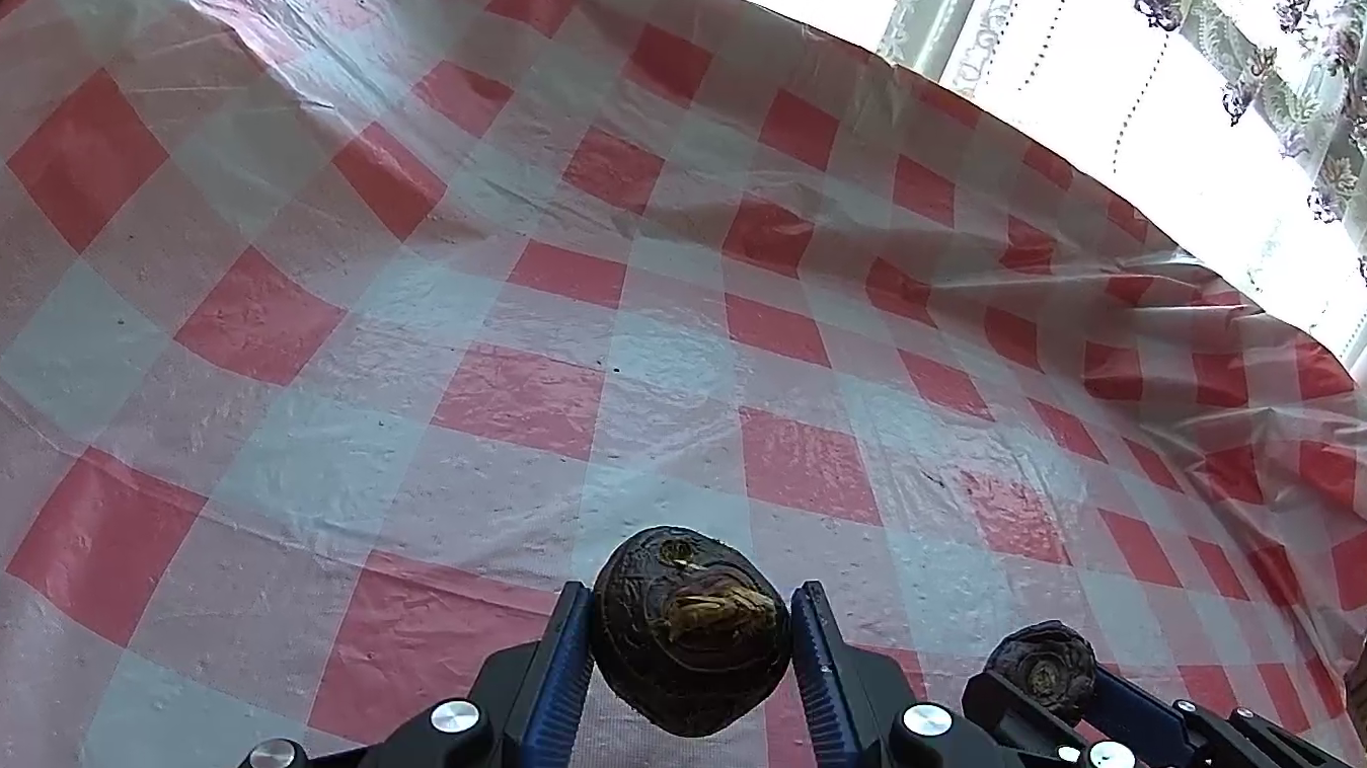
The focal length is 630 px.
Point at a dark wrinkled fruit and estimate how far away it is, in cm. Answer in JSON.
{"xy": [689, 627], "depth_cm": 10.5}
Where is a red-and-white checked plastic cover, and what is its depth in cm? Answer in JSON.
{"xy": [317, 289], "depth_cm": 22.4}
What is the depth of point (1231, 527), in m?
0.373
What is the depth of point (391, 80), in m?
0.282
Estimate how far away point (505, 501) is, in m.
0.185
